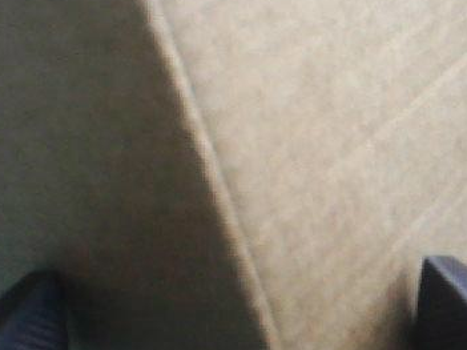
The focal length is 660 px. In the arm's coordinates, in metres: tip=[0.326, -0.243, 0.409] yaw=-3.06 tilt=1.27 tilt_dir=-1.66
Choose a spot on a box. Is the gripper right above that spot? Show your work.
Box: pixel (280, 117)
Spot straight below the gripper: (241, 311)
Error right in the picture ~ -0.015 m (as if seen from straight overhead; perspective puts the point's pixel right of the landing spot)
Error up in the picture ~ 0.005 m
Picture right, in the arm's axes = (cos(yaw), sin(yaw)) = (cos(-3.06), sin(-3.06)) = (-0.997, -0.082)
Picture up, in the arm's axes = (-sin(yaw), cos(yaw)) = (0.082, -0.997)
Move = error right * picture right + error up * picture up = -0.015 * (-0.997, -0.082) + 0.005 * (0.082, -0.997) = (0.015, -0.004) m
Target = tip + move = (0.326, -0.243) + (0.015, -0.004) = (0.341, -0.247) m
Distance to move = sqrt(0.015**2 + (-0.004)**2) = 0.016 m
Lined up (within 0.02 m)? 0.016 < 0.02, so yes
